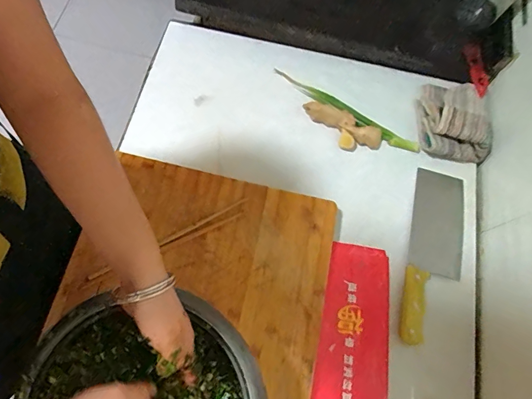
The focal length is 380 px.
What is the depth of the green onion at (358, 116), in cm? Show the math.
Edge pixels: (274, 70), (419, 152)
Physical span: about 29.7 cm
Apparent span = sqrt((419 - 274)^2 + (152 - 70)^2) = 167 px
Distance from the camera = focal length * physical span / apparent span = 380 * 29.7 / 167 = 67.6 cm
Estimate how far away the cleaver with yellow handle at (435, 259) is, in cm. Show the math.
Edge pixels: (442, 173), (420, 344)
Physical span: about 26.8 cm
Apparent span = sqrt((442 - 420)^2 + (344 - 173)^2) = 172 px
Distance from the camera = focal length * physical span / apparent span = 380 * 26.8 / 172 = 59.2 cm
